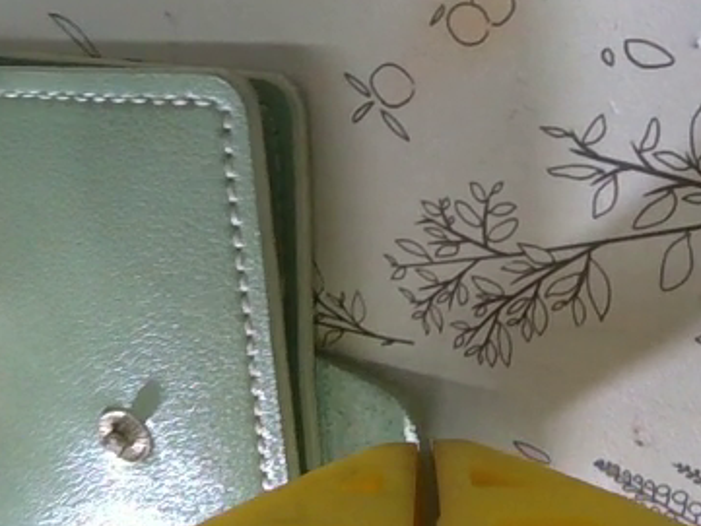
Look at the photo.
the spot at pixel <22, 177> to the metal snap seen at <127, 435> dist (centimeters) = 4
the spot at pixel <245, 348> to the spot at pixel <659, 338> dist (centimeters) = 5
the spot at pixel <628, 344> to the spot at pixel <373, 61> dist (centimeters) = 5
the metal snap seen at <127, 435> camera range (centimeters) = 12
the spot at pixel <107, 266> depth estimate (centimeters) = 11
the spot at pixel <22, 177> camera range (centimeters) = 11
